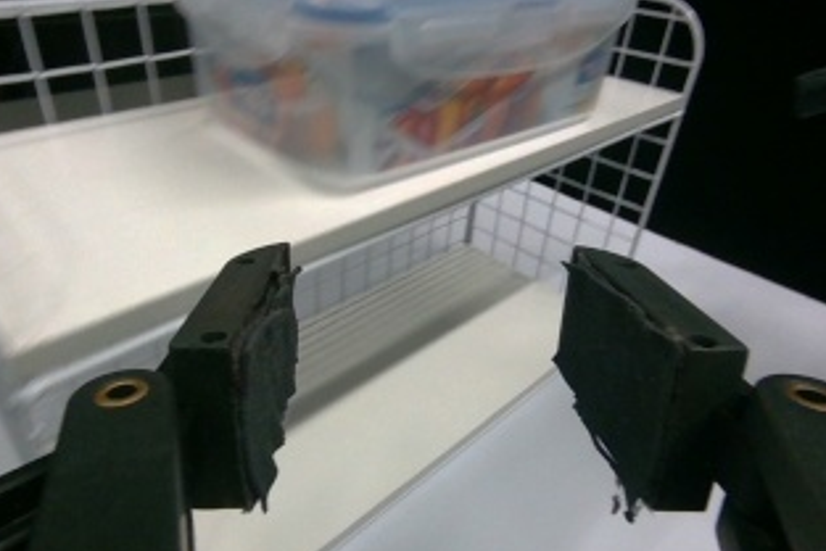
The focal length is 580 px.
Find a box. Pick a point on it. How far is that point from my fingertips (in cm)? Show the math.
Where the fingertips would meet: pixel (426, 309), depth ≈ 11.4 cm
Box: pixel (399, 61), depth ≈ 19.1 cm
Forward = object depth − fingertip depth = 19.1 − 11.4 = 7.7 cm
Right of the fingertips ≈ -0.2 cm
Down from the fingertips ≈ -7.8 cm
Total distance = √(forward² + right² + down²) = √(7.7² + (-0.2)² + (-7.8)²) = 11.0 cm
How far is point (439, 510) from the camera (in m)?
0.333
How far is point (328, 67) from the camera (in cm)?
18.7
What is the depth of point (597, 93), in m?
0.289
